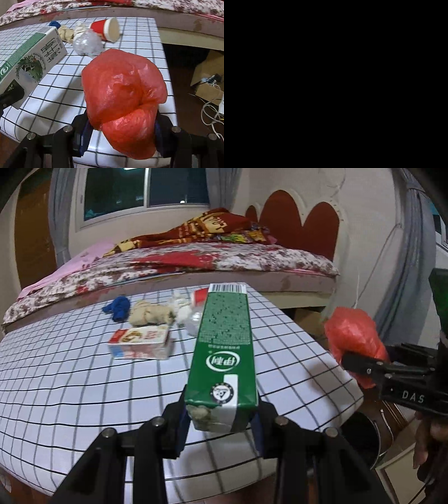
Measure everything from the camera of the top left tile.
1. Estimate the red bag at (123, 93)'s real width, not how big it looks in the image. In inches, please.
I'd say 2 inches.
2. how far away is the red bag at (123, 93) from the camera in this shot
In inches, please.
I'd say 3 inches.
